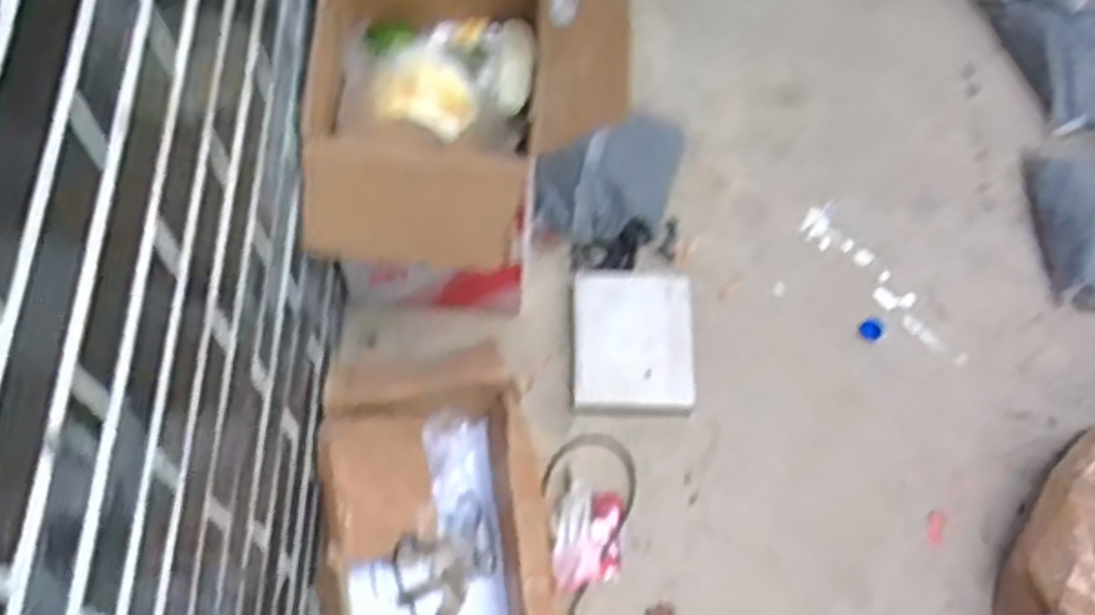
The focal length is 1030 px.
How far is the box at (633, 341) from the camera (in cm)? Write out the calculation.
Edges: (636, 270), (636, 413)
True size ~ 18.5 cm
Size in the image = 413 - 270 = 143 px
Depth = focal length * true size / size in the image = 1030 * 18.5 / 143 = 133.3 cm
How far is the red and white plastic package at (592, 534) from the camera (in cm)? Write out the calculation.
Edges: (579, 488), (570, 592)
True size ~ 12.6 cm
Size in the image = sqrt((579 - 570)**2 + (592 - 488)**2) = 104 px
Depth = focal length * true size / size in the image = 1030 * 12.6 / 104 = 124.8 cm
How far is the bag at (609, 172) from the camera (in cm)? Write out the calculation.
Edges: (534, 174), (678, 174)
True size ~ 19.2 cm
Size in the image = 678 - 534 = 144 px
Depth = focal length * true size / size in the image = 1030 * 19.2 / 144 = 137.3 cm
